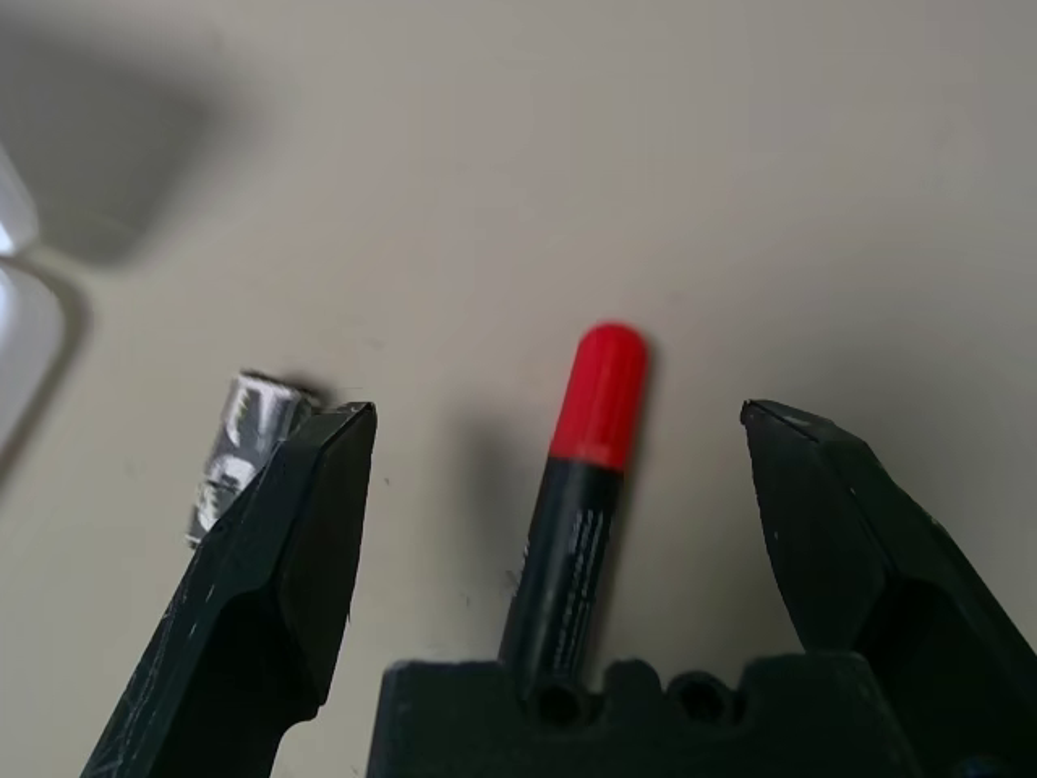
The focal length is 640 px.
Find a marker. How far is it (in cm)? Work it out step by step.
Location: (548, 616)
Opposite edges: (536, 501), (611, 519)
Span in pixels = sqrt((611 - 536)^2 + (519 - 501)^2) = 77 px
Actual span: about 1.6 cm
Depth = focal length * actual span / span in pixels = 640 * 1.6 / 77 = 13.3 cm
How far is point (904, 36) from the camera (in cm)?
15.6
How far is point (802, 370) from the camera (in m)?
0.143
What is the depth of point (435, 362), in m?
0.155
